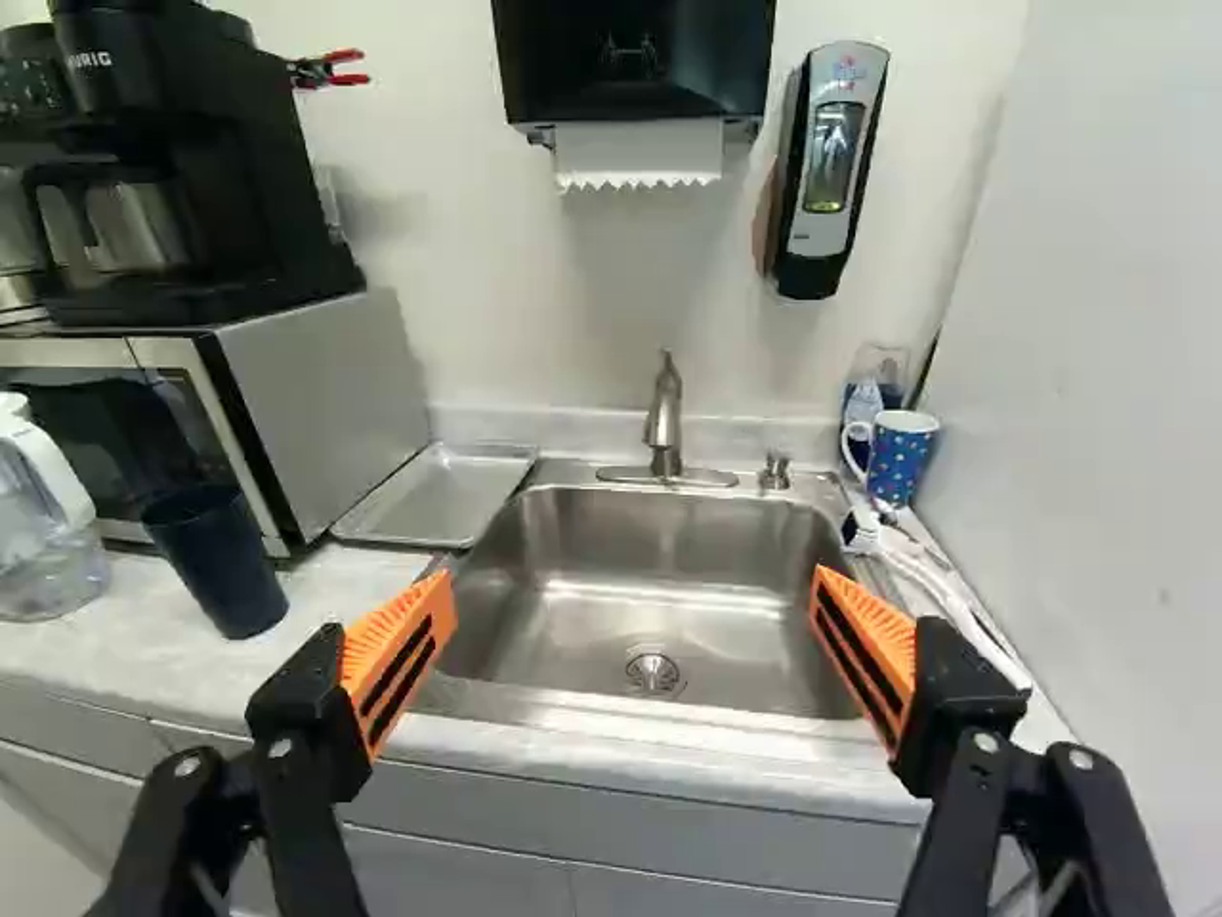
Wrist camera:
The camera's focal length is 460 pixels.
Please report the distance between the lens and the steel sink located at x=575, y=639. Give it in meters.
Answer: 0.775 m
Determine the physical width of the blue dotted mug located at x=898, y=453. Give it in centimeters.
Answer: 13.9 cm
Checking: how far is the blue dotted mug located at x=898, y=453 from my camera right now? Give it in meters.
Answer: 0.679 m
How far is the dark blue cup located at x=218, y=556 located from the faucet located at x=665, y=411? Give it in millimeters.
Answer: 601 mm
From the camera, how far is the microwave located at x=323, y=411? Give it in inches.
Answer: 25.1 in
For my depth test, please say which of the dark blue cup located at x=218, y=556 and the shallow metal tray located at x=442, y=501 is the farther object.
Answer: the shallow metal tray
